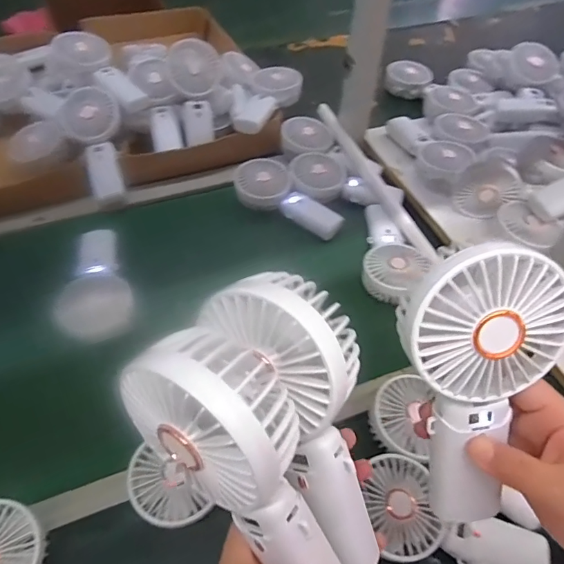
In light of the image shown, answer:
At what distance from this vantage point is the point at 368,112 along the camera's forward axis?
745mm

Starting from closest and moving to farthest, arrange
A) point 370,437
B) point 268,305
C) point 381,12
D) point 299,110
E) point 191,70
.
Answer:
point 268,305 < point 370,437 < point 381,12 < point 191,70 < point 299,110

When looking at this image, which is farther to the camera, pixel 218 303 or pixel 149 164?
pixel 149 164

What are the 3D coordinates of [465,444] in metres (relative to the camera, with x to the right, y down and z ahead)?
(0.109, 0.097, 0.269)

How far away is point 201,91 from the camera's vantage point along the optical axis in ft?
2.451

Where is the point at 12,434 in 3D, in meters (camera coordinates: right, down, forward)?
(-0.512, 0.290, 0.858)

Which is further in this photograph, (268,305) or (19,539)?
(19,539)

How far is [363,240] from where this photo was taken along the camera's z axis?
675mm

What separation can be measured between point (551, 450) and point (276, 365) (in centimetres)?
16.9

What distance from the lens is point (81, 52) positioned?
718mm

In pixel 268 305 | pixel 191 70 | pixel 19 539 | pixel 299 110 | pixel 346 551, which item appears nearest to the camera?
pixel 268 305

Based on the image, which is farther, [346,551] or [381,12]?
[381,12]

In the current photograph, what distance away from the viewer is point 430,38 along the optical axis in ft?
3.660

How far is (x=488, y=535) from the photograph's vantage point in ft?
1.343

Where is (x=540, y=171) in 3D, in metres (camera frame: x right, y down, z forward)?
(0.363, -0.156, 0.634)

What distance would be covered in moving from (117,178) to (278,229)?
10.33 inches

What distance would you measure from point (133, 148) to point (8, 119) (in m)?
0.260

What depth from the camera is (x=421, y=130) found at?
749 millimetres

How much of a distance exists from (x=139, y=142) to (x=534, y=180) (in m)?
0.653

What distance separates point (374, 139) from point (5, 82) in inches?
24.77

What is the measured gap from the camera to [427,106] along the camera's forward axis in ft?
2.613

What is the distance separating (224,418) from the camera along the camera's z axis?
0.597 ft

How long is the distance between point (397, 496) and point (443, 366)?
22.7 cm
